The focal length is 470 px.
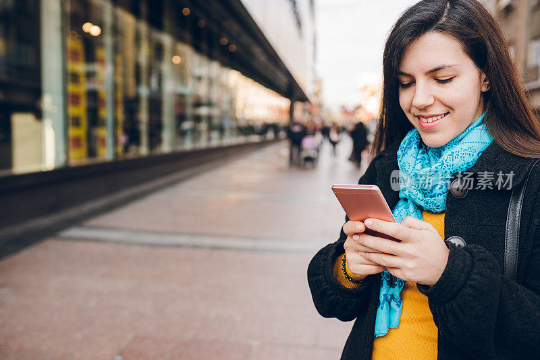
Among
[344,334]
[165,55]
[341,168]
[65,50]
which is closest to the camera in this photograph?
[344,334]

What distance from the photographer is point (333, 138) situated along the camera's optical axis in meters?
20.7

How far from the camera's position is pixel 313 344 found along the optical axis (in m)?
3.19

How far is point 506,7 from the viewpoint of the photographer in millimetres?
20328

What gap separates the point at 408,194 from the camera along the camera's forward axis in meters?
1.26

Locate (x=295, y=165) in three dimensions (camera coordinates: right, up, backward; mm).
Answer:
(883, 507, -16406)

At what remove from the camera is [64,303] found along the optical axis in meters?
3.76

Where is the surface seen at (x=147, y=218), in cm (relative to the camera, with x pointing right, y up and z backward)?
(-180, -57, -692)

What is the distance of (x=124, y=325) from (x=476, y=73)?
9.87 ft

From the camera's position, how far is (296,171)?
1457 cm

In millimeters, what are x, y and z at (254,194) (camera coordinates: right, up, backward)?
(-307, -294, -9508)

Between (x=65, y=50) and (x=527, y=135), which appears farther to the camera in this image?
(x=65, y=50)

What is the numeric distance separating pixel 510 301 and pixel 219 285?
11.2ft

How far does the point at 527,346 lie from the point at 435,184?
1.38 feet

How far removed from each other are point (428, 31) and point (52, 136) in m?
7.19

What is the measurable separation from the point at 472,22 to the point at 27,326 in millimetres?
3415

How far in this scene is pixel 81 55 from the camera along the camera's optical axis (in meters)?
8.09

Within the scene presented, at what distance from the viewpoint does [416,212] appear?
1257mm

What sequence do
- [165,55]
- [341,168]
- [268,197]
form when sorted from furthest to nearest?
[341,168] > [165,55] > [268,197]

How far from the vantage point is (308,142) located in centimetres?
1584

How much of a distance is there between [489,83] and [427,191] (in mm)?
314

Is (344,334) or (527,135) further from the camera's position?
(344,334)

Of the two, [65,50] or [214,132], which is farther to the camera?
[214,132]
